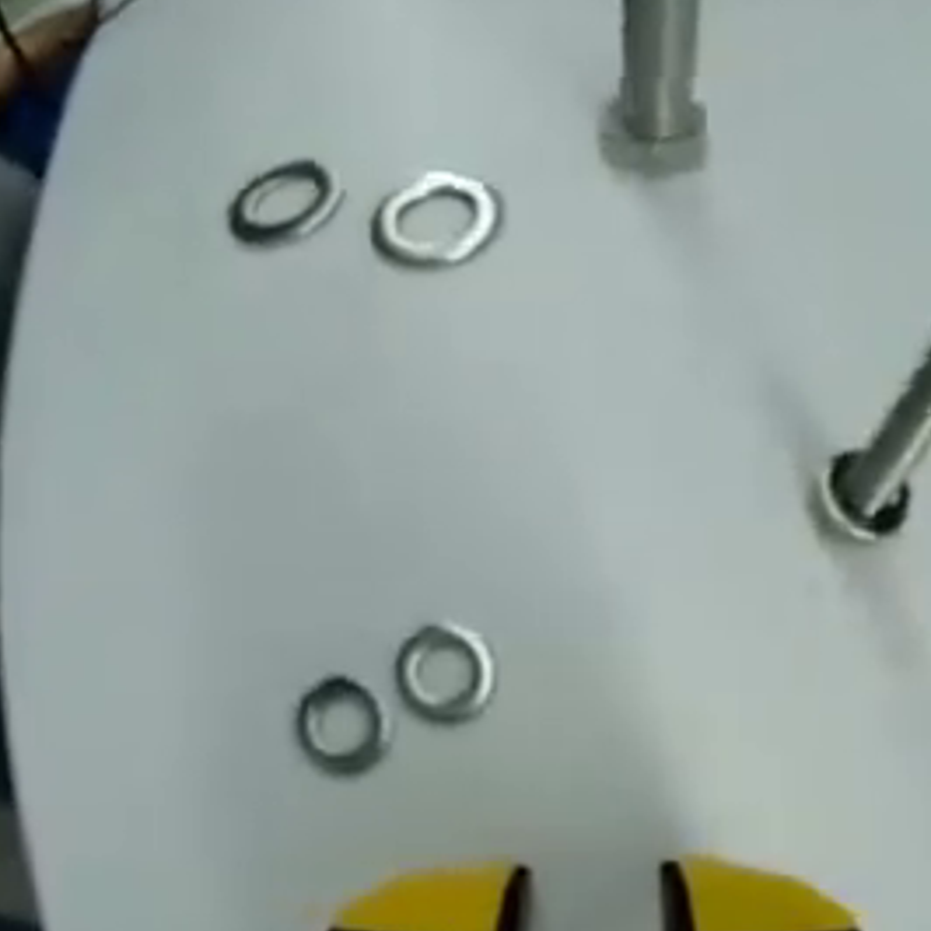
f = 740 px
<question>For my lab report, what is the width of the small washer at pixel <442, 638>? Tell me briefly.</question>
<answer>Approximately 0.8 in.</answer>
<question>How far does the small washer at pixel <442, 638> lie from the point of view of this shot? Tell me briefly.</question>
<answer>It's 5.6 in away.</answer>
